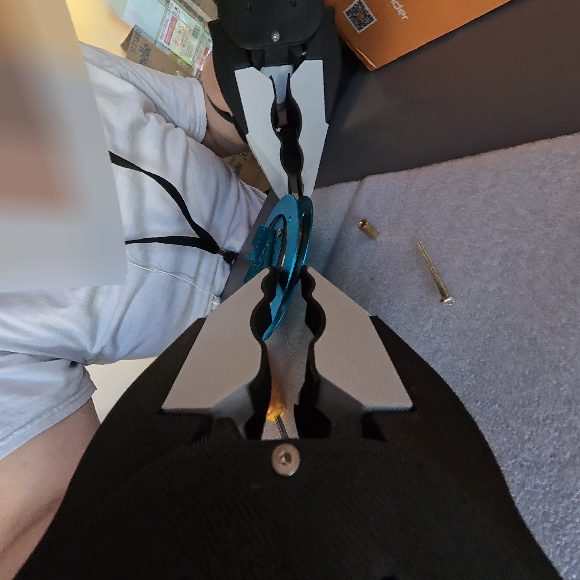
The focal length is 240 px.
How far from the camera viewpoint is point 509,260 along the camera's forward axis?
102 millimetres

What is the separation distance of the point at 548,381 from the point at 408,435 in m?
0.07

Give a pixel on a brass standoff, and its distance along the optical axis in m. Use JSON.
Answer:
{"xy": [368, 229], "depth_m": 0.157}

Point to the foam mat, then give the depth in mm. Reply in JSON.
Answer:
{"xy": [470, 204], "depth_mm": 122}

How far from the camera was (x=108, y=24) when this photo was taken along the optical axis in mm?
1634

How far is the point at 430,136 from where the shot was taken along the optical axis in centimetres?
15.5

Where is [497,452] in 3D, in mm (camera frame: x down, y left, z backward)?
(58, -74, -87)

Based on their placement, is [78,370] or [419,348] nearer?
[419,348]

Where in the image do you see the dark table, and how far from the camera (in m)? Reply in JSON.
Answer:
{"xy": [439, 110], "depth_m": 0.156}

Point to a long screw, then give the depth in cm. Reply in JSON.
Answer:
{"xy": [434, 273], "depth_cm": 12.2}

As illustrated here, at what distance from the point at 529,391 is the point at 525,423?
1.1 cm

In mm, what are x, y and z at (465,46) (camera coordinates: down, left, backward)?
(-156, -113, -156)

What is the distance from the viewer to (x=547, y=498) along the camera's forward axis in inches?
2.97

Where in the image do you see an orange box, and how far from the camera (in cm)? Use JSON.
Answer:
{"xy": [423, 31], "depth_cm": 17.1}

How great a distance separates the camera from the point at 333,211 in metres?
0.21

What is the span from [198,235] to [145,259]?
0.07m

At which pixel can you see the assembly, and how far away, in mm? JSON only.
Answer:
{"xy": [284, 205], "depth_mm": 176}

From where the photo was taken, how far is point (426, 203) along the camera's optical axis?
5.55 inches

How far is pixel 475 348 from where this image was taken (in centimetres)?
10.2

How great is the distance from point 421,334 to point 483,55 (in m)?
0.17

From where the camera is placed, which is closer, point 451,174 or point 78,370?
point 451,174

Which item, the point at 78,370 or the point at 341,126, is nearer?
the point at 341,126

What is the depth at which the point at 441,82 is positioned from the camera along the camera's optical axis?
0.16 meters
